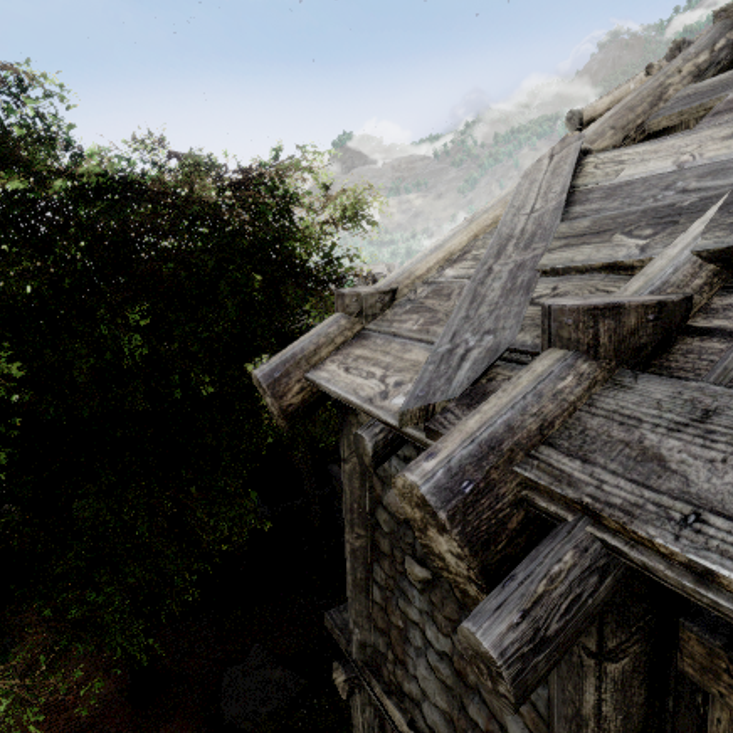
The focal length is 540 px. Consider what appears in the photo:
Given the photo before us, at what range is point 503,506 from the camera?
181 cm

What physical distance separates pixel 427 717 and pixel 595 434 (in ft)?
11.0

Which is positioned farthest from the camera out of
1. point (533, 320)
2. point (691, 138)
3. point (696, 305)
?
point (691, 138)

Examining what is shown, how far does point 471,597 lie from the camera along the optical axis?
2002mm

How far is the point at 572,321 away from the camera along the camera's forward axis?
6.70 ft

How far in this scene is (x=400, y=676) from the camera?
4517 mm

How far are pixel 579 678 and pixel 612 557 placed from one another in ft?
3.88

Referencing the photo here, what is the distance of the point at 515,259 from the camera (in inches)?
130

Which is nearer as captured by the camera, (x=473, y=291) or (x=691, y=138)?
(x=473, y=291)

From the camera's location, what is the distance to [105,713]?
13.0 m

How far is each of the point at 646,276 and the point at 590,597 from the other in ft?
4.52

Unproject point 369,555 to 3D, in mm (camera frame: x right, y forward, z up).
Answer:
(27, 4757, -1609)

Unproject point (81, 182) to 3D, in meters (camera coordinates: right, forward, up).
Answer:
(-2.74, 5.11, 1.78)

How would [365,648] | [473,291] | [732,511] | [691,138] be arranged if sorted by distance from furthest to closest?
[365,648]
[691,138]
[473,291]
[732,511]

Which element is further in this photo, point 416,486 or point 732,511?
point 416,486

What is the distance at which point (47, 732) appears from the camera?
1295 cm

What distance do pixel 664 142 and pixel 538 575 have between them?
365 centimetres

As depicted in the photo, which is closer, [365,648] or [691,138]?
[691,138]

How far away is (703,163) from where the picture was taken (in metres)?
3.15

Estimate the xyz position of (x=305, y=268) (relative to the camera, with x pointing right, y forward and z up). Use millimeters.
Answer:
(-1017, 8902, 1665)

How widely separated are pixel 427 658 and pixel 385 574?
72 cm

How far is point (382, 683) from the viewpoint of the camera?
4.78m

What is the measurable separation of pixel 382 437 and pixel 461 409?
0.61 meters
